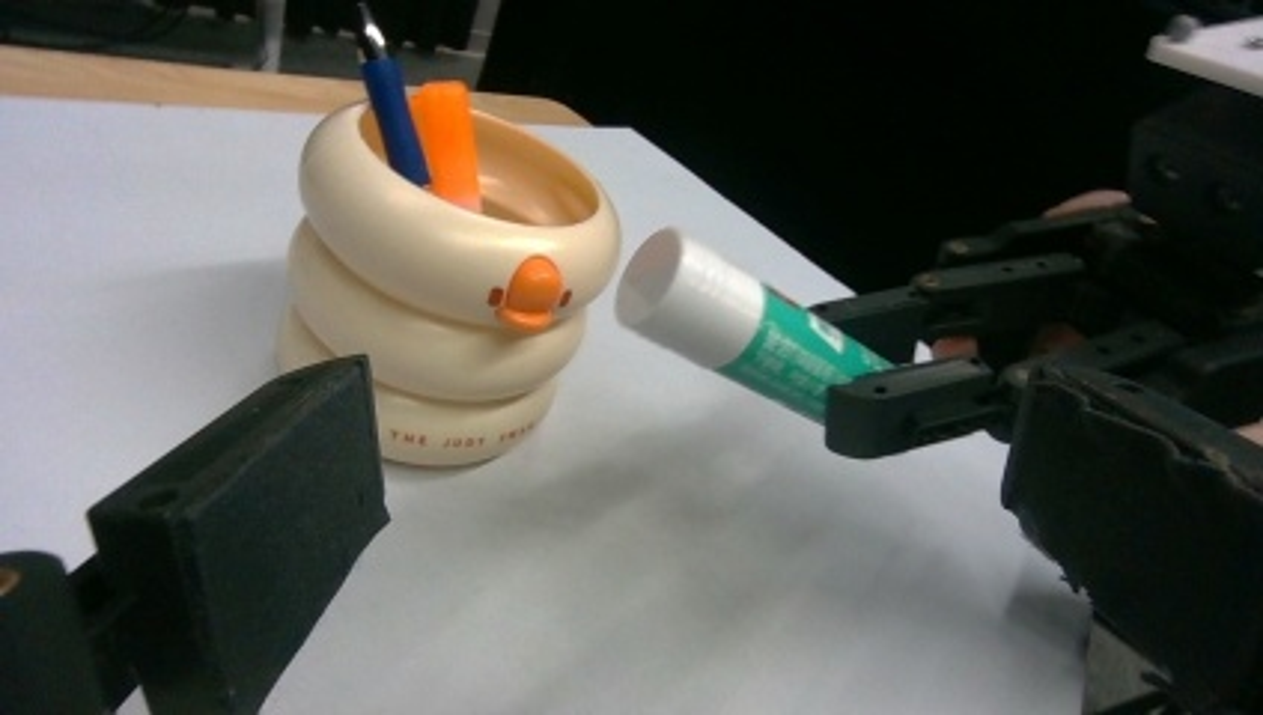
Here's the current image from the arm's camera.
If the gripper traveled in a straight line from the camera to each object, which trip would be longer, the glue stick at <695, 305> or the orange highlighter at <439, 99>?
the orange highlighter
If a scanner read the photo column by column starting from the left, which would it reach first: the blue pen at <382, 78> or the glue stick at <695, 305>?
the blue pen
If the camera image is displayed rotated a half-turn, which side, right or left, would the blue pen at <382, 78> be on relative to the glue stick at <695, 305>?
right
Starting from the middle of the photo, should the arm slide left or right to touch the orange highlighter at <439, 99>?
left
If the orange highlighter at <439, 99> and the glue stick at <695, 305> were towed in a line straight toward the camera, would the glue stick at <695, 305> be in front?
yes
